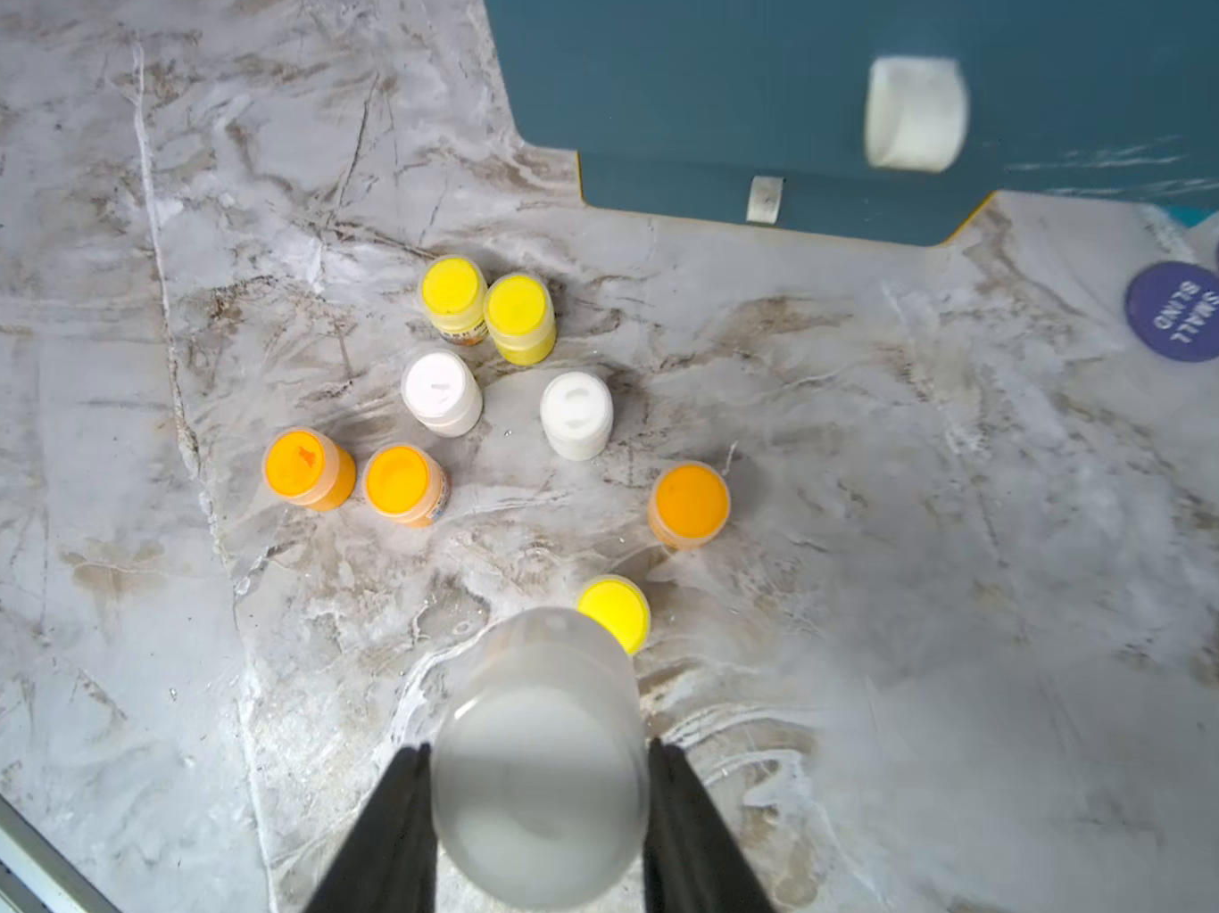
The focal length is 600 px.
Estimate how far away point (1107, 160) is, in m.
0.137
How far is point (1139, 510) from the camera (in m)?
0.268
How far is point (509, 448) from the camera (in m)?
0.308
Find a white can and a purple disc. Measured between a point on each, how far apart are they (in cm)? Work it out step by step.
White can: pixel (438, 385), depth ~ 28.5 cm
Purple disc: pixel (1181, 303), depth ~ 28.6 cm
Gap across the image ~ 35.7 cm
Depth gap = 28.6 - 28.5 = 0.1 cm
Total distance = sqrt(gap across the image**2 + depth gap**2) = sqrt(35.7**2 + 0.1**2) = 35.7 cm
